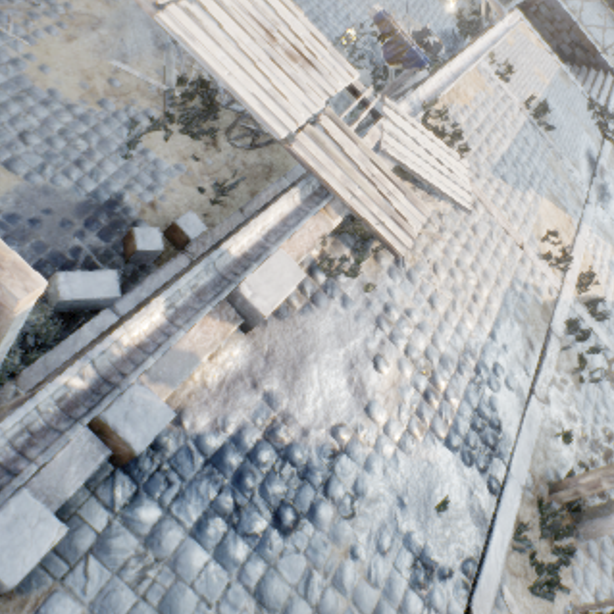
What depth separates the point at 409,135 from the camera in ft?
30.0

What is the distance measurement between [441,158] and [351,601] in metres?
6.29

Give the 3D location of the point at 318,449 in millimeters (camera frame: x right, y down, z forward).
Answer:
(171, 1305, 6327)

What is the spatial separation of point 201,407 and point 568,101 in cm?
1350

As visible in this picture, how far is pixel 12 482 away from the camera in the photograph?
15.9 feet

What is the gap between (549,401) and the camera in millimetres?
8748

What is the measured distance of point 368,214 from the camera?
7765 millimetres

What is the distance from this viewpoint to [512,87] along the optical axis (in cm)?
1303

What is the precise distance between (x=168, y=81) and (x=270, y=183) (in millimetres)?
2651

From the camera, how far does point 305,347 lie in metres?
6.71

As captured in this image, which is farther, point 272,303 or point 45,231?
point 45,231

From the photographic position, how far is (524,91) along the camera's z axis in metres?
13.3

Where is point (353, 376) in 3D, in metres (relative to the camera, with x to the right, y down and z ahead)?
(0.54, 0.70, 6.91)

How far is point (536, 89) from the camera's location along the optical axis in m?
13.8

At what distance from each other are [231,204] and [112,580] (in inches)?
289

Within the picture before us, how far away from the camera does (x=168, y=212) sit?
10.6m

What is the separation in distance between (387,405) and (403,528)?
1.21 meters

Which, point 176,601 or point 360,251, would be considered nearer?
point 176,601

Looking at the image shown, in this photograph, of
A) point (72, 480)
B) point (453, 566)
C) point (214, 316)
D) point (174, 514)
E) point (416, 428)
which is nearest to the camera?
point (72, 480)

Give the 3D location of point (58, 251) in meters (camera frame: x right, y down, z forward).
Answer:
(-3.32, -0.87, 9.34)

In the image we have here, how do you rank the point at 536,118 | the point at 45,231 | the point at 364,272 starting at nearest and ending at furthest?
the point at 364,272
the point at 45,231
the point at 536,118

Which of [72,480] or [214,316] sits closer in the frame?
[72,480]

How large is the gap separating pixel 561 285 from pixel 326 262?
524cm
